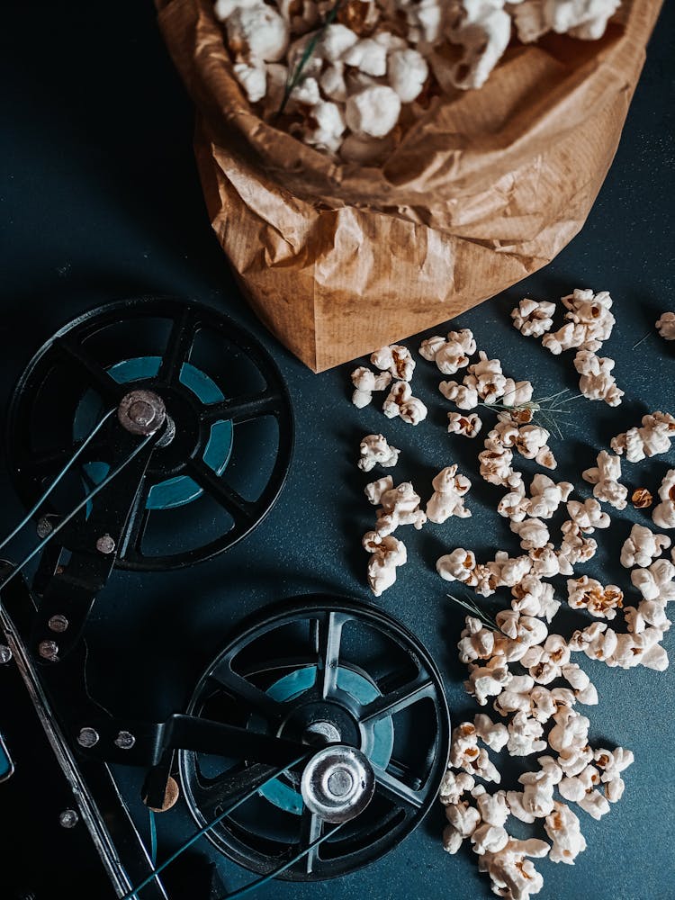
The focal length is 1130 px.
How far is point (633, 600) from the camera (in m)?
0.536
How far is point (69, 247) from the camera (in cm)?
52.0
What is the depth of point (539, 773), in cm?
53.2
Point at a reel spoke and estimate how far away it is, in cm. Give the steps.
Location: (328, 651)
Edge pixels: (324, 698), (331, 611)
Apparent size = √((331 - 324)² + (698 - 611)²) = 87 px
Actual size ≈ 3.8 cm
Depth = focal length × actual size / apparent size = 1130 × 3.8 / 87 = 49.4 cm
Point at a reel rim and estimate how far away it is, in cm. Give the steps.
Location: (434, 769)
Edge pixels: (296, 879), (347, 598)
Apparent size = √((347 - 296)² + (879 - 598)²) = 286 px
Actual size ≈ 12.5 cm
Depth = focal length × actual size / apparent size = 1130 × 12.5 / 286 = 49.4 cm
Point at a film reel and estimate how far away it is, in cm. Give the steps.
Location: (334, 713)
Edge pixels: (266, 872), (369, 607)
Apparent size = √((369 - 266)² + (872 - 607)²) = 284 px
Actual size ≈ 12.7 cm
Depth = focal length × actual size / apparent size = 1130 × 12.7 / 284 = 50.5 cm
